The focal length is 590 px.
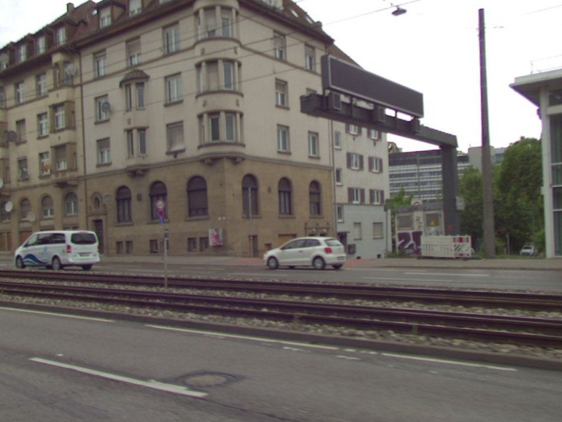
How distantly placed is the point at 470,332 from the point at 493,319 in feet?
3.58

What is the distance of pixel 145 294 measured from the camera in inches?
573

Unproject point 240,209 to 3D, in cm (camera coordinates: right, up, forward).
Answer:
(-261, 9, 3758)

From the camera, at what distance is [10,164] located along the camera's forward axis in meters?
50.2

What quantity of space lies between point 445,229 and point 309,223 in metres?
15.6

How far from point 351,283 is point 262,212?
21.4 m

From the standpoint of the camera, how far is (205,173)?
122 feet

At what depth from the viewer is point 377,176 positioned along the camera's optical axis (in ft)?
179

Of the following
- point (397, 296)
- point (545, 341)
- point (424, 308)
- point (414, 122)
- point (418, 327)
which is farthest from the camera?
point (414, 122)

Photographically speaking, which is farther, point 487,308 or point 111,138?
point 111,138

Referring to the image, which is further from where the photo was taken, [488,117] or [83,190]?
[83,190]

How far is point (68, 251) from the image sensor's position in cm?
2591

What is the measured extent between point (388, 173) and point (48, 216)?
102 feet

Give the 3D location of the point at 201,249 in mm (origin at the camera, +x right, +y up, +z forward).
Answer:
(-5143, -2398, 37730)

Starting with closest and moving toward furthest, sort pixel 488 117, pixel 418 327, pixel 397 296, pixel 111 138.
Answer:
pixel 418 327 < pixel 397 296 < pixel 488 117 < pixel 111 138

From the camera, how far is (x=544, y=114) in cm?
2748

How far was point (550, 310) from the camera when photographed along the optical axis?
37.0ft

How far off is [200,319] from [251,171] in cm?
2893

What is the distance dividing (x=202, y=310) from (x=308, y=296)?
3549 mm

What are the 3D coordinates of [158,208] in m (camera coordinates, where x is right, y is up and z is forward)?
(-7.65, 0.20, 36.15)

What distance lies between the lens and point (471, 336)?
855 centimetres

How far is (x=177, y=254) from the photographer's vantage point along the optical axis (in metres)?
38.6
